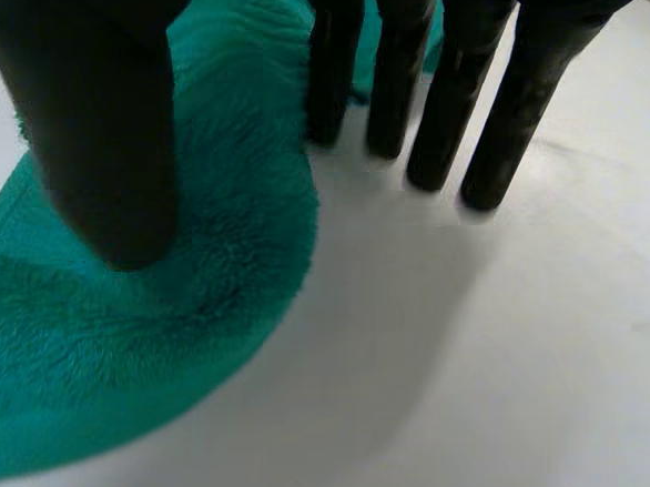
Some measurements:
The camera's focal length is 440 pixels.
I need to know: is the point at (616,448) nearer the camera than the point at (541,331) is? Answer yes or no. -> Yes.
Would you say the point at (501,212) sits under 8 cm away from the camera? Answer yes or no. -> No.
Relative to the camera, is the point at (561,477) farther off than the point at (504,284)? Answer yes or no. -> No.
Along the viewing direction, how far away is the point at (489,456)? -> 13.4 cm.
